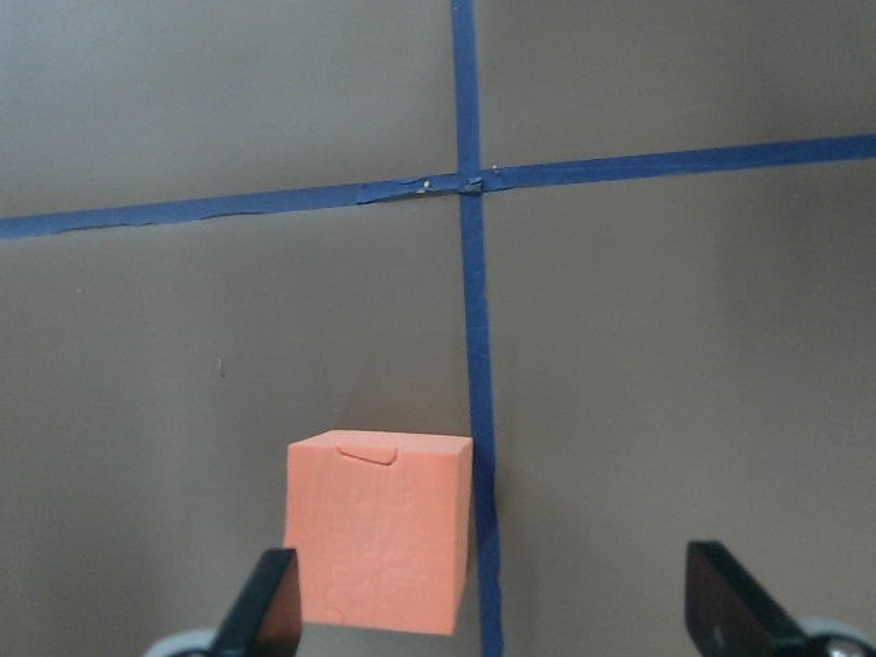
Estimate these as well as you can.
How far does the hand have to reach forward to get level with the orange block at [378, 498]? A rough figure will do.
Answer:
5 centimeters
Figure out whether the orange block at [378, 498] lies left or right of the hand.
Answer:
left
